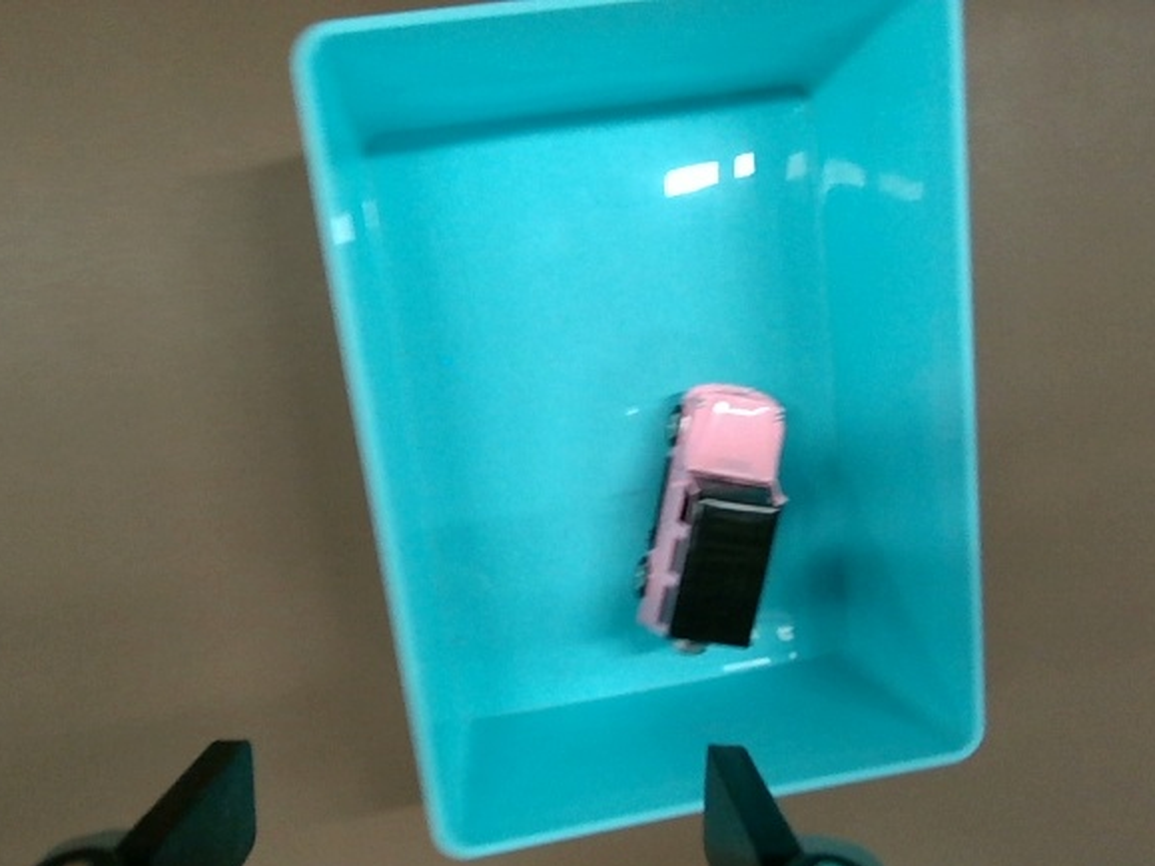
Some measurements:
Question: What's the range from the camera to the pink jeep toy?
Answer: Around 338 millimetres

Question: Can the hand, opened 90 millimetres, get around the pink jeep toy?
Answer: Yes

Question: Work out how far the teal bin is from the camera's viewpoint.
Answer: Around 337 millimetres

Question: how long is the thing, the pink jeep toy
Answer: Around 120 millimetres

